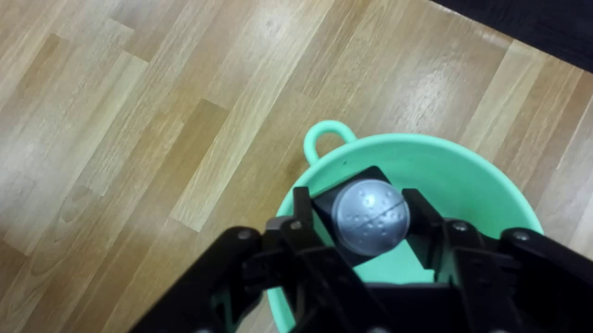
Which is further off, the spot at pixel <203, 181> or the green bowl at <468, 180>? the spot at pixel <203, 181>
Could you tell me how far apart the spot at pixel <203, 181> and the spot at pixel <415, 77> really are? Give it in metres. about 0.182 m
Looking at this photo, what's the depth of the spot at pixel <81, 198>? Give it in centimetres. about 26.6 cm
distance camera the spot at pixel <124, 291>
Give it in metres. about 0.253 m
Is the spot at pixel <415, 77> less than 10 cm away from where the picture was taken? no
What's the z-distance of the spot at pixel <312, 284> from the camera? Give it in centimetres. about 9.0 cm
